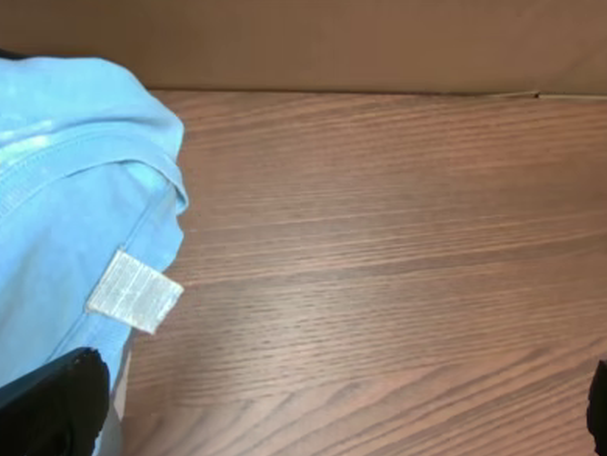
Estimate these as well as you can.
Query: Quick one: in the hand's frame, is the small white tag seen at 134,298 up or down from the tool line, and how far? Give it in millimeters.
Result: down: 70 mm
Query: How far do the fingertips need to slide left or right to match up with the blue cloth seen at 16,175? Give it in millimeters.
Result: left: 143 mm
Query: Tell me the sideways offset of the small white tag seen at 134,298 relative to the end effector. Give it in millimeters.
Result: left: 99 mm
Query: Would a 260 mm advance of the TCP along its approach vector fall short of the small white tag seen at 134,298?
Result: no
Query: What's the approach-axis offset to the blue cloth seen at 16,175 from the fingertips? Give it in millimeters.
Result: about 126 mm
